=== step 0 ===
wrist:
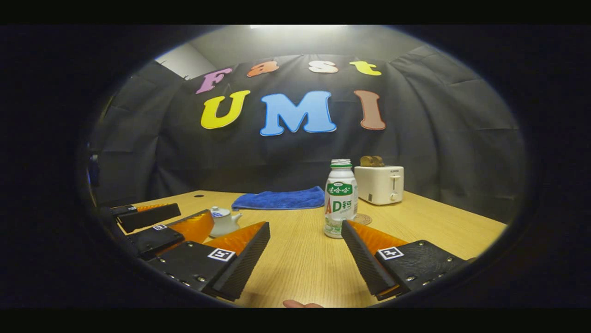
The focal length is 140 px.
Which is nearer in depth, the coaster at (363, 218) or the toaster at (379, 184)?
Looks like the coaster.
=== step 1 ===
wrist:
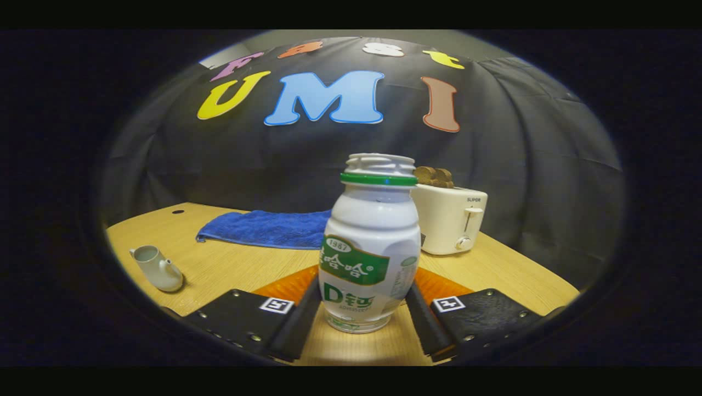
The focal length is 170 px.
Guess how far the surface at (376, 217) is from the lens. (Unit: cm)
I'd estimate 8.1 cm.
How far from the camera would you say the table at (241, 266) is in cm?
20.2 cm, roughly.
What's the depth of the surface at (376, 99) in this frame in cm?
Around 36.3 cm.
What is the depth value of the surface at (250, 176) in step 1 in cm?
Its depth is about 44.5 cm.
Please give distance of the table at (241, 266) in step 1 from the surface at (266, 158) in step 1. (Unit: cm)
About 36.6 cm, straight-line.
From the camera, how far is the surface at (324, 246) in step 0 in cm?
That's 22.4 cm.
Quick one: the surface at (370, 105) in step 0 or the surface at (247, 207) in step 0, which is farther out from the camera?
The surface at (370, 105) in step 0 is more distant.
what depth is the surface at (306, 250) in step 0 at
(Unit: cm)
Close to 21.6 cm.
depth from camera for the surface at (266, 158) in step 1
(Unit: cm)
Roughly 42.4 cm.
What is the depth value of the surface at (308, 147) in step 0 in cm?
61.4 cm.
